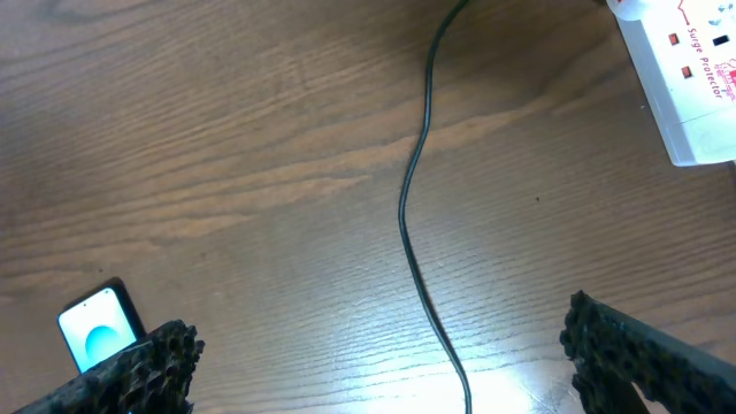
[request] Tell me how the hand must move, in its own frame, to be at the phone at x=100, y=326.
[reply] left: 24.1 cm; down: 16.8 cm; forward: 18.6 cm
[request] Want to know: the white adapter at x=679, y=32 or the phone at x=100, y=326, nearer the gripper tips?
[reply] the white adapter
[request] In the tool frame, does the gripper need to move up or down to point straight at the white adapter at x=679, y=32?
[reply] up
